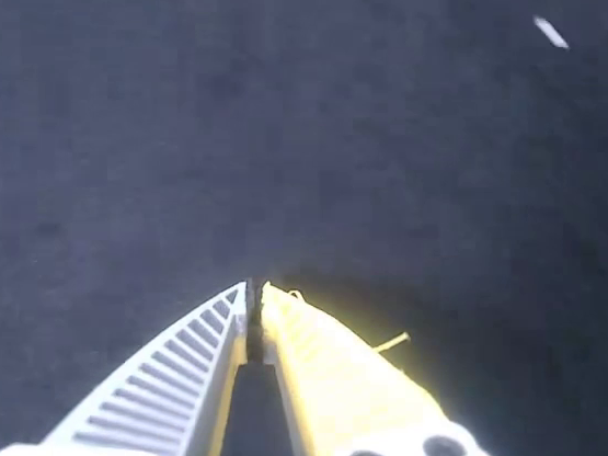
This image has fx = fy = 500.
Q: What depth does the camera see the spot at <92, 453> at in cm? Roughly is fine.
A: Approx. 7 cm
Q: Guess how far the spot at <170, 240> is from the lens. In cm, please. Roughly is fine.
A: Approx. 15 cm
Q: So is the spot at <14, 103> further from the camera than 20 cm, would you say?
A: No
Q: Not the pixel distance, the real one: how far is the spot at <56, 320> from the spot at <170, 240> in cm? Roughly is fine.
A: Approx. 4 cm
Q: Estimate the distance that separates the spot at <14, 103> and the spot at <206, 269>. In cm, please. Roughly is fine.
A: Approx. 8 cm
